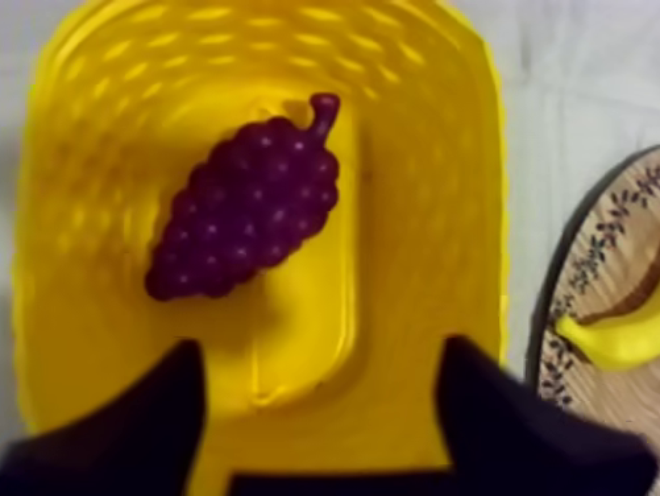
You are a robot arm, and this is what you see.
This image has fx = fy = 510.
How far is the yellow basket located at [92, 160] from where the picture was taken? around 22.8cm
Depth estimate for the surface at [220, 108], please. around 28.7cm
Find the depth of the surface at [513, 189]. around 31.0cm
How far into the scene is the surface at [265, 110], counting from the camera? around 29.1cm
